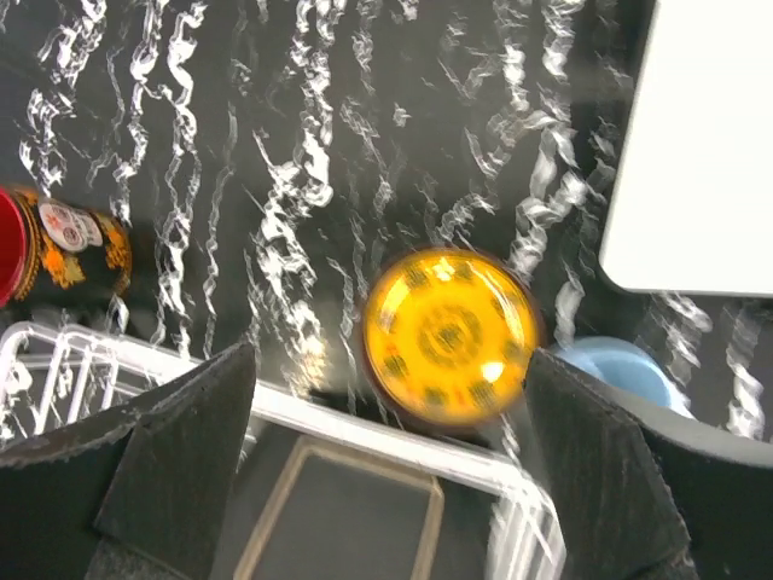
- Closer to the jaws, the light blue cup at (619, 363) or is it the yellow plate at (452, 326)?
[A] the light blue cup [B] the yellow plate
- [A] the light blue cup
